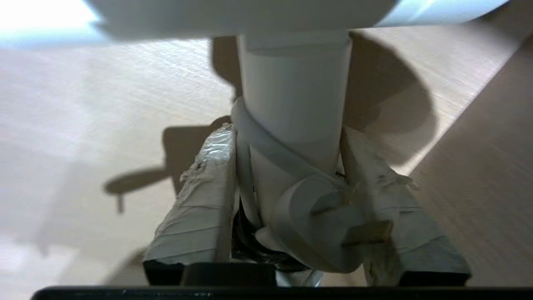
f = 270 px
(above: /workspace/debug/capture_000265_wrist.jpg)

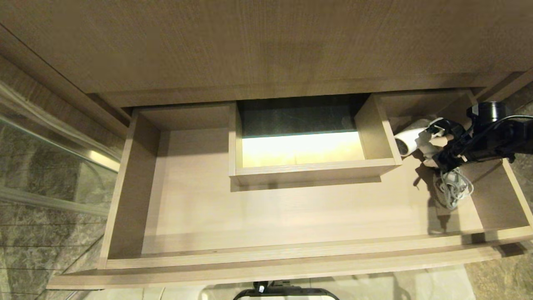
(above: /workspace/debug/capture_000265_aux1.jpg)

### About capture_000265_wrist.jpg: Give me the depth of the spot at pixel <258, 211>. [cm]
10.1 centimeters

